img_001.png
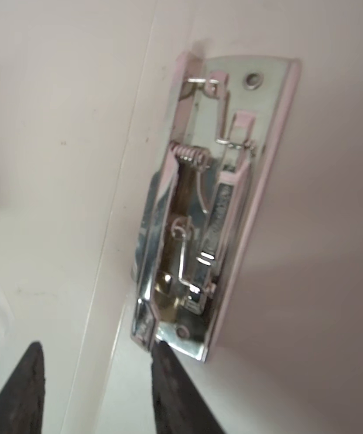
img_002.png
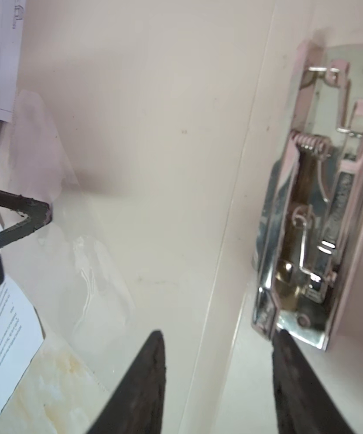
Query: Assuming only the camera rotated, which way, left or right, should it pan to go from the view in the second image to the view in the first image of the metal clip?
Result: right
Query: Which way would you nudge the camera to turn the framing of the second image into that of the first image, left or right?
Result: right
